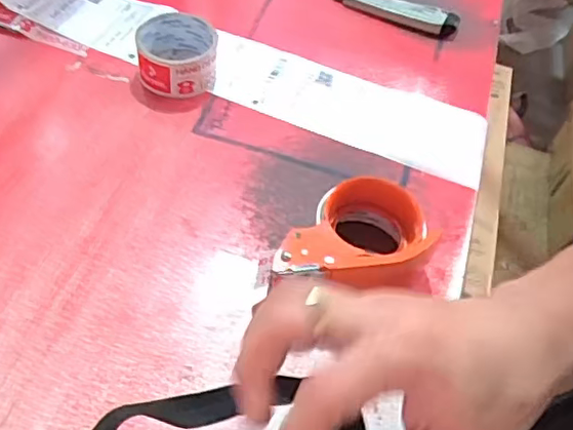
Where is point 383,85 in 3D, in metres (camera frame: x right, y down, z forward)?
(0.109, -0.145, 0.686)

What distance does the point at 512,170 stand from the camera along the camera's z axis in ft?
3.696

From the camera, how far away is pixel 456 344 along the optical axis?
0.756ft

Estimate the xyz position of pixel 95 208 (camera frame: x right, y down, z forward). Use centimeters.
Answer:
(-17.2, -0.6, 53.6)

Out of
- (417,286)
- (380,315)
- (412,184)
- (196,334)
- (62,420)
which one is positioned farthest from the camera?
(412,184)

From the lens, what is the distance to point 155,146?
58.8cm

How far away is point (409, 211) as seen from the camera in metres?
0.513

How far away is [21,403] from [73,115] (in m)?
0.294

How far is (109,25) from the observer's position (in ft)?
2.271

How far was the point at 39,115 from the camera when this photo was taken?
59.8 cm

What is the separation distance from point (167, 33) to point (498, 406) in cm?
53.9

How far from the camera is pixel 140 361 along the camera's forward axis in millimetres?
457

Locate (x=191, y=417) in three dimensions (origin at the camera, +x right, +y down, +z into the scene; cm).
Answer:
(-6.2, 13.1, 38.9)

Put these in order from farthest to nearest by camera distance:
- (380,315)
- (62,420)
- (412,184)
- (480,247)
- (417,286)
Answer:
(480,247) → (412,184) → (417,286) → (62,420) → (380,315)

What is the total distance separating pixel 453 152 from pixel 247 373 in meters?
0.511

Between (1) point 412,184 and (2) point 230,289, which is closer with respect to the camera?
(2) point 230,289

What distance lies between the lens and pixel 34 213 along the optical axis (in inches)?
20.73

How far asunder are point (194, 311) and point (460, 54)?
1.476ft

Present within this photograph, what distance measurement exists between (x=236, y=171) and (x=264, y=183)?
0.098 feet

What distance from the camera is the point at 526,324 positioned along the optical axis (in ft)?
0.847

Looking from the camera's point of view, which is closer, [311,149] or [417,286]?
[417,286]

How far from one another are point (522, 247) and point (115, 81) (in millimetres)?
733

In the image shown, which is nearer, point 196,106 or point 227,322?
point 227,322
